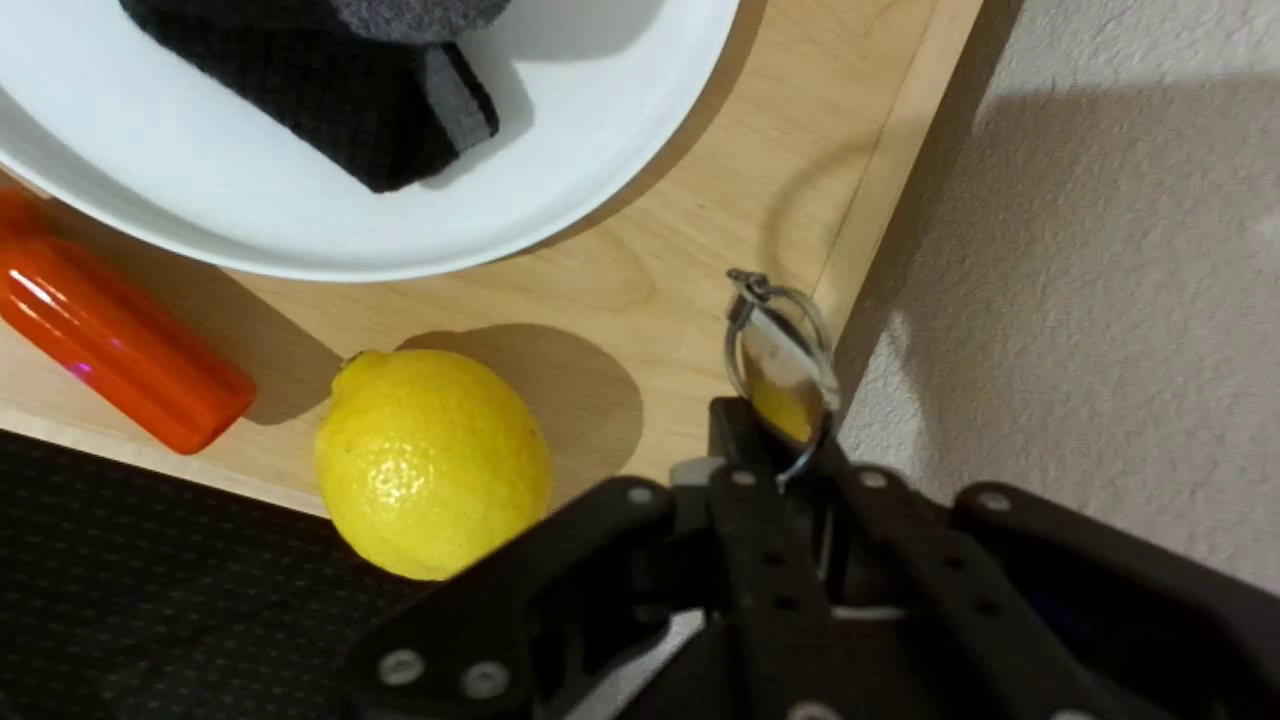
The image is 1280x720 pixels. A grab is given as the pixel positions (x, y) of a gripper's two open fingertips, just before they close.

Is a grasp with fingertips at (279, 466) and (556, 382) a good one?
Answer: Yes

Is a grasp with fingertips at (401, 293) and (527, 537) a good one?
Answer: Yes

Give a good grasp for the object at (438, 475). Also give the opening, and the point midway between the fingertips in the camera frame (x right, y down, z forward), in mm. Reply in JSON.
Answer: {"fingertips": [[279, 453], [576, 426]], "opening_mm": 89, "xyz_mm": [-64, 23, 228]}

